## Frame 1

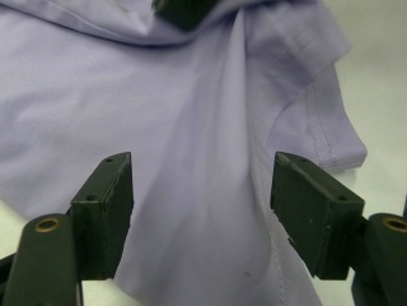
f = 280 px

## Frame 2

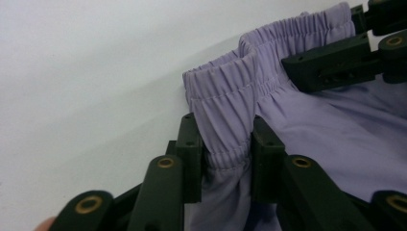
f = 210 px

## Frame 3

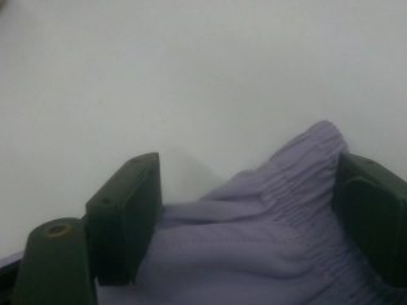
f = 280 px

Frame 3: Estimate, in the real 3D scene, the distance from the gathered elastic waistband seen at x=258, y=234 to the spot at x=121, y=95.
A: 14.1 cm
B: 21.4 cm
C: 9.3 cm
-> C
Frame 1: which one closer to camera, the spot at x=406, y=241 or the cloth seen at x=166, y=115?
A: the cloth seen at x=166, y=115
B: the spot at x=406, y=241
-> B
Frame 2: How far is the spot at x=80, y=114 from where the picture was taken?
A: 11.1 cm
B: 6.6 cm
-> A
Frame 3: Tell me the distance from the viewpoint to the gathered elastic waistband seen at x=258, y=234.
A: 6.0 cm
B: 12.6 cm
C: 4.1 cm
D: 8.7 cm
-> D
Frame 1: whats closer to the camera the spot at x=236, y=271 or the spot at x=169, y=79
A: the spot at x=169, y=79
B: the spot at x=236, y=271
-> B
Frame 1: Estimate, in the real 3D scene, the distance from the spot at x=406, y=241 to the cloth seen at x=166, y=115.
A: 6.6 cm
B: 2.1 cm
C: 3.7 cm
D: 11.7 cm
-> D
